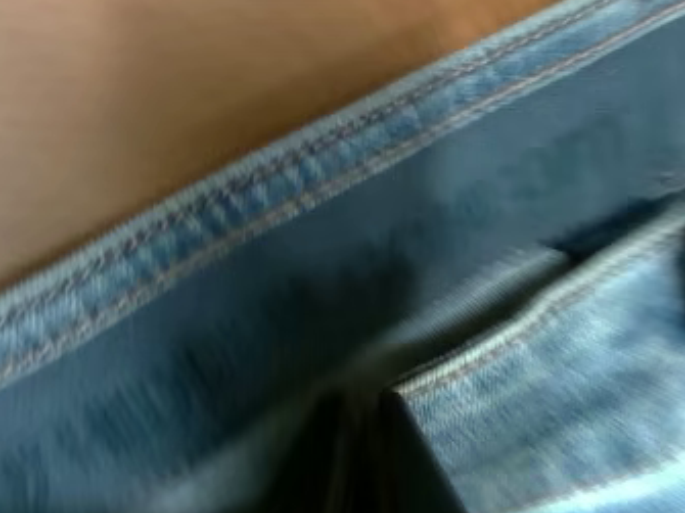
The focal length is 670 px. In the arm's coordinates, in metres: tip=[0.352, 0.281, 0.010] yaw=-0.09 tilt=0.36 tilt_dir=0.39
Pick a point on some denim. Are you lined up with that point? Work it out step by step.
Denim: at (95, 409)
Spot straight below the gripper: (331, 366)
Error right in the picture ≈ -0.037 m
Error up in the picture ≈ -0.002 m
Picture right, in the arm's axes = (cos(yaw), sin(yaw)) = (cos(-0.09), sin(-0.09)) = (0.996, -0.090)
Picture up, in the arm's axes = (-sin(yaw), cos(yaw)) = (0.090, 0.996)
Move = error right * picture right + error up * picture up = -0.037 * (0.996, -0.090) + (-0.002) * (0.090, 0.996) = (-0.037, 0.001) m
New position = tip + move = (0.352, 0.281) + (-0.037, 0.001) = (0.315, 0.282) m
Distance to move = sqrt((-0.037)^2 + 0.001^2) = 0.037 m
Lined up (within 0.02 m)? 0.037 >= 0.02, so no
